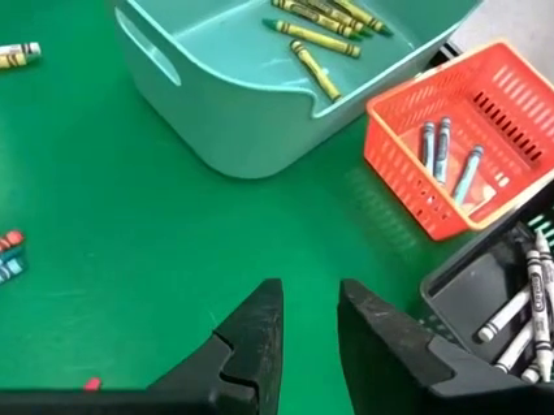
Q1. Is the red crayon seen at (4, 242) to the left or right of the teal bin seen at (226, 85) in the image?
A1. Left

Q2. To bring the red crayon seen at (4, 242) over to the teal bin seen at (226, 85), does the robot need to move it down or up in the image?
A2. Up

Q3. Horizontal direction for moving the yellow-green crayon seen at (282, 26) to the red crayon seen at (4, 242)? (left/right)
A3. Left

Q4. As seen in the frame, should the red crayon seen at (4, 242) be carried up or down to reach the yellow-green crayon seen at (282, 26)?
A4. Up

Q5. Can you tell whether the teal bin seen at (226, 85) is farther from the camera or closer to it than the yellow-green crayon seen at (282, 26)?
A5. Closer

